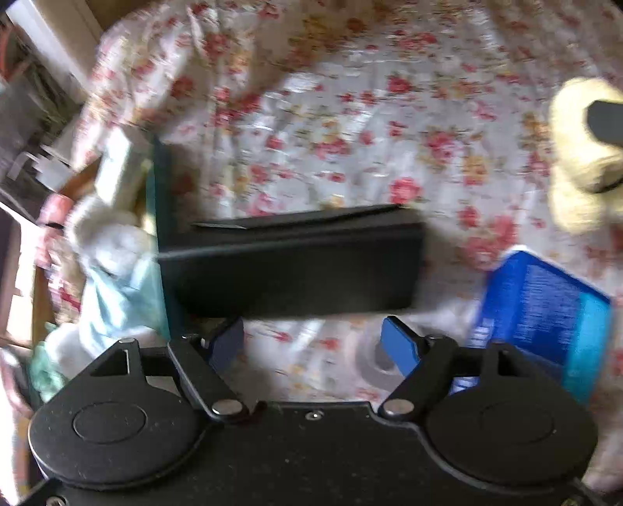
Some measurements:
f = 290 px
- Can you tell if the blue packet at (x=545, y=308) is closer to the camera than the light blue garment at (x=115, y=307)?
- yes
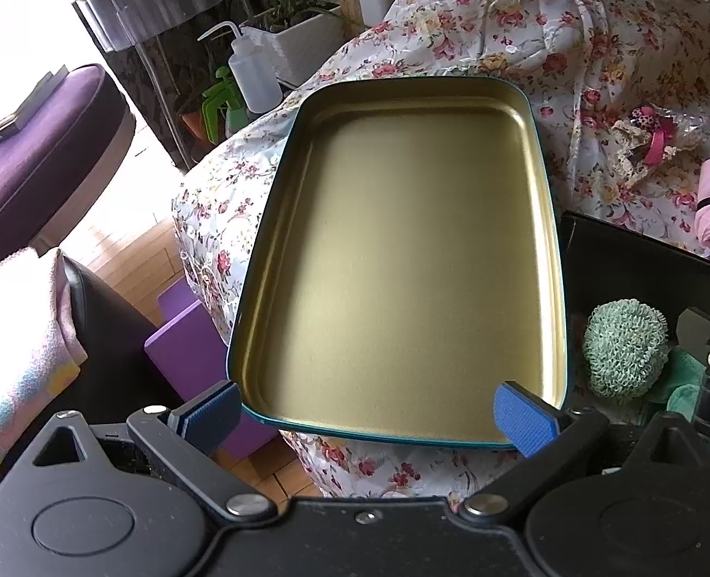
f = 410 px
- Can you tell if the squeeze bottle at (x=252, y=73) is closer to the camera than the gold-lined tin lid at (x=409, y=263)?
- no
